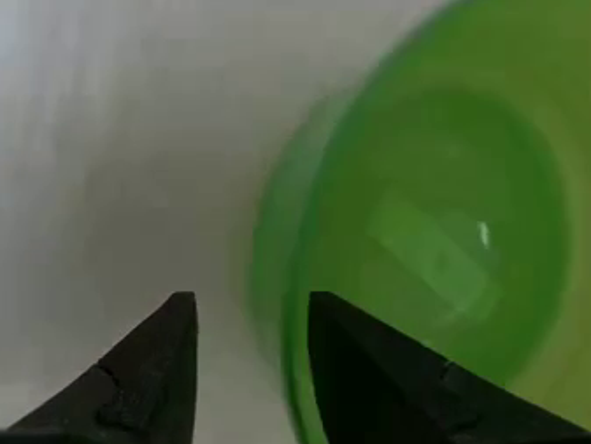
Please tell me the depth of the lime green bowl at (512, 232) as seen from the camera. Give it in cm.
Its depth is about 17.5 cm.
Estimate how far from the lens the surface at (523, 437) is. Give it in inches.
It's about 2.4 in away.
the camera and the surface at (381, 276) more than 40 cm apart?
No
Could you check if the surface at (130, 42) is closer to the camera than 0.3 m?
Yes
